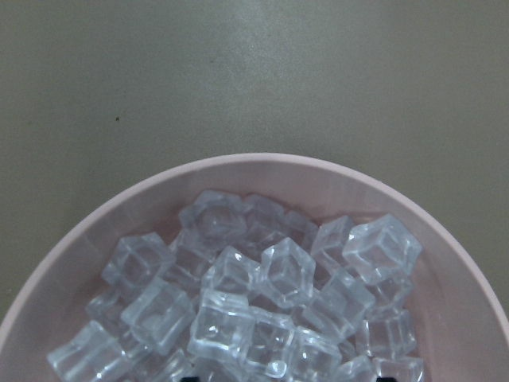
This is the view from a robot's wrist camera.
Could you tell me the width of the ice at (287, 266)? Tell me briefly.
Around 1.0 in, I'd say.
